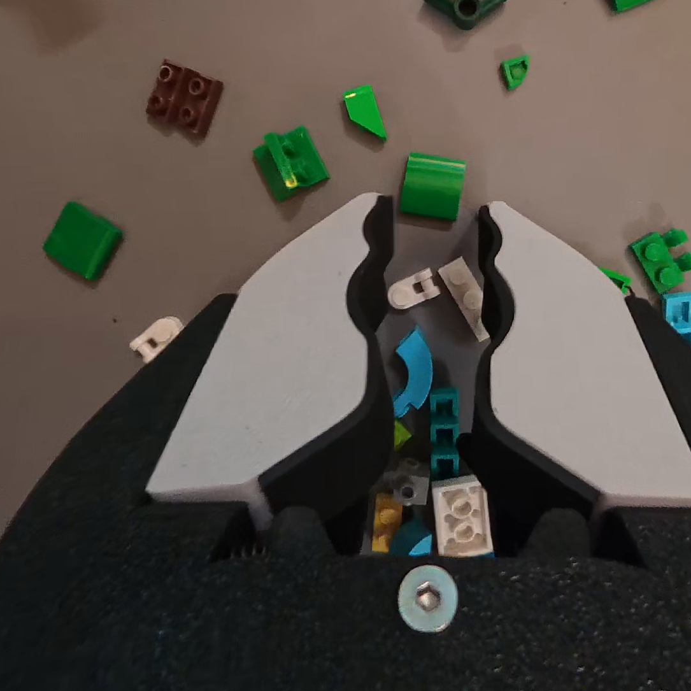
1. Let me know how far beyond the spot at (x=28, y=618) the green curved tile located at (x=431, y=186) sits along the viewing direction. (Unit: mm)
69 millimetres
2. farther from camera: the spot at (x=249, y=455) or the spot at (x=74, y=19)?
the spot at (x=74, y=19)
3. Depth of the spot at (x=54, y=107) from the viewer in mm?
151 millimetres
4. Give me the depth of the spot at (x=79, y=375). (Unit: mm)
172 millimetres
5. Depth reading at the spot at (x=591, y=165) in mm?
128 millimetres
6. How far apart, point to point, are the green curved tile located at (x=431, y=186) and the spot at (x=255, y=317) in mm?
67 millimetres
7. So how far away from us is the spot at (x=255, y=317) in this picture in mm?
92 millimetres
